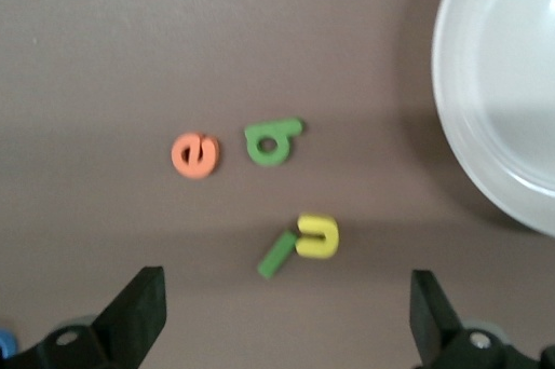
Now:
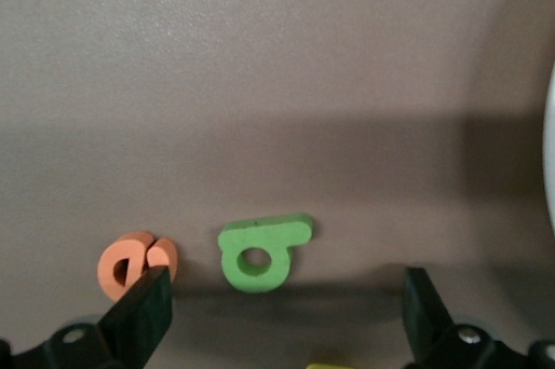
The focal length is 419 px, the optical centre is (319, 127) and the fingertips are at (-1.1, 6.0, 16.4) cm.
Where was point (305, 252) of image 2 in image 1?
[298, 141]
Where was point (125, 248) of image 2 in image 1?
[188, 140]
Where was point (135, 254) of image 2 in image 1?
[193, 145]
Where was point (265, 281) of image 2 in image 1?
[274, 158]
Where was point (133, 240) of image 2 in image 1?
[191, 136]
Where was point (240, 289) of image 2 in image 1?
[258, 164]
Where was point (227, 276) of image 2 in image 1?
[250, 155]
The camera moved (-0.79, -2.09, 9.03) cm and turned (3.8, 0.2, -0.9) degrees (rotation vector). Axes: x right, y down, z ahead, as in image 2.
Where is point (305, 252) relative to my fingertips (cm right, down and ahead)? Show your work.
Same point in image 1: (298, 141)
Lens distortion: small
With the camera's turn undone = (298, 141) rotated by (-3.8, -0.2, 0.9) degrees = (296, 169)
Shift in y = 169 - 252 = -83 px
Pixels from centre = 169 - 127 = 42 px
Depth = (focal length * move down - pixels from centre * move ahead) / shift = (419 * (-2.09) - 42 * 9.03) / (-83) = (-875.71 - 379.26) / (-83) = -1254.97 / (-83) = 15.1 cm
Right of the camera = (x - centre x) * depth / focal length = (305 - 319) * 15.1 / 419 = -0.5 cm
Down from the camera = (y - centre y) * depth / focal length = (252 - 127) * 15.1 / 419 = 4.5 cm
Offset = (right, down, depth) - fingertips = (-0.5, 4.5, 15.1) - (-1.1, 6.0, 16.4) = (0.6, -1.5, -1.3) cm
Between the fingers? maybe
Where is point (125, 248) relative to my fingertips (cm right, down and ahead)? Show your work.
Same point in image 1: (188, 140)
Lens distortion: small
With the camera's turn undone = (188, 140) rotated by (-3.8, -0.2, 0.9) degrees = (185, 166)
Shift in y = 166 - 248 = -82 px
Pixels from centre = 166 - 127 = 39 px
Depth = (focal length * move down - pixels from centre * move ahead) / shift = (419 * (-2.09) - 39 * 9.03) / (-82) = (-875.71 - 352.17) / (-82) = -1227.88 / (-82) = 15.0 cm
Right of the camera = (x - centre x) * depth / focal length = (125 - 319) * 15.0 / 419 = -6.9 cm
Down from the camera = (y - centre y) * depth / focal length = (248 - 127) * 15.0 / 419 = 4.3 cm
Offset = (right, down, depth) - fingertips = (-6.9, 4.3, 15.0) - (-1.1, 6.0, 16.4) = (-5.8, -1.7, -1.4) cm
Between the fingers? no
